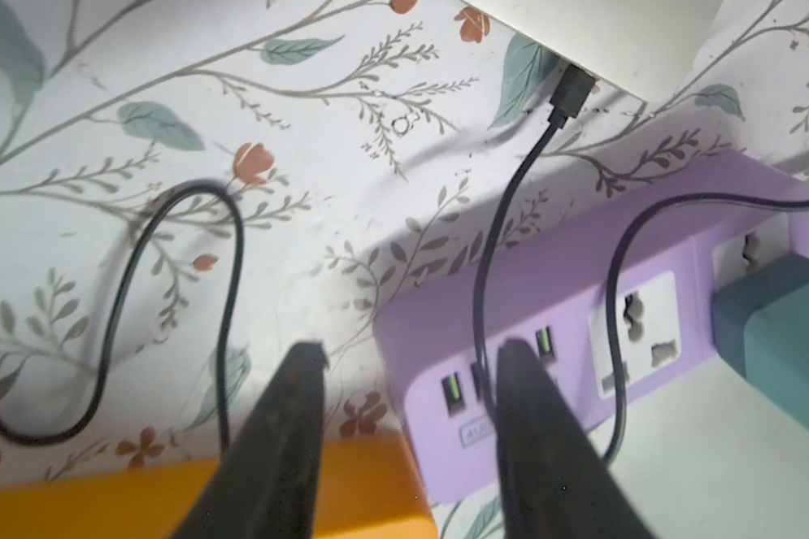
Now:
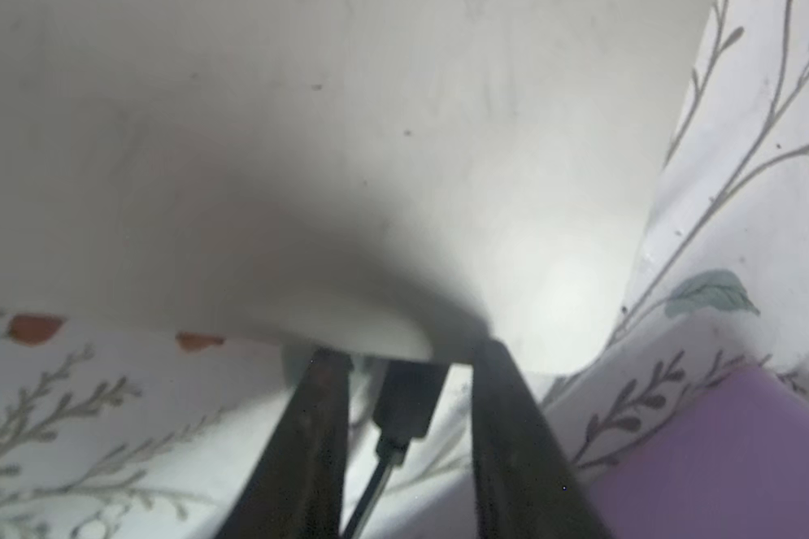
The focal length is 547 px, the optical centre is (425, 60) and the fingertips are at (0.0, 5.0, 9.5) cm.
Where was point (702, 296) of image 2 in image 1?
[716, 98]
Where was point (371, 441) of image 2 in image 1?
[545, 113]
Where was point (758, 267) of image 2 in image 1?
[749, 92]
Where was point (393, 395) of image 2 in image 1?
[568, 84]
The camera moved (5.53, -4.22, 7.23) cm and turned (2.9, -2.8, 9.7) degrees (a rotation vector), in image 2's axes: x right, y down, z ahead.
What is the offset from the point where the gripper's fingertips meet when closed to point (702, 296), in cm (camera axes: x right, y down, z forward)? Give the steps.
In image 1: (716, 98)
Lens distortion: small
Without the rotation = (716, 98) rotated by (-2.9, 2.8, -9.7) degrees = (757, 74)
Parallax in y = 74 − 296 = -222 px
Pixels from centre = 74 − 60 = 14 px
Depth = (focal length × move down − pixels from centre × move ahead) / parallax = (547 × (-4.22) − 14 × 7.23) / (-222) = (-2308.34 − 101.22) / (-222) = -2409.56 / (-222) = 10.9 cm
Right of the camera ≈ 5.5 cm
Down from the camera ≈ 4.4 cm
Offset = (right, down, depth) − fingertips = (5.5, 4.4, 10.9) − (0.0, 5.0, 9.5) = (5.5, -0.6, 1.4) cm
Would closing now pinch that exact spot? no
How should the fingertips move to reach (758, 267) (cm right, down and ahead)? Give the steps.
In image 1: (749, 92)
Lens distortion: small
Without the rotation = (749, 92) rotated by (-2.9, 2.8, -9.7) degrees = (790, 62)
Parallax in y = 62 − 267 = -205 px
Pixels from centre = 62 − 60 = 2 px
Depth = (focal length × move down − pixels from centre × move ahead) / parallax = (547 × (-4.22) − 2 × 7.23) / (-205) = (-2308.34 − 14.46) / (-205) = -2322.8 / (-205) = 11.3 cm
Right of the camera ≈ 6.9 cm
Down from the camera ≈ 4.0 cm
Offset = (right, down, depth) − fingertips = (6.9, 4.0, 11.3) − (0.0, 5.0, 9.5) = (6.9, -1.0, 1.8) cm
Would closing now pinch that exact spot? no
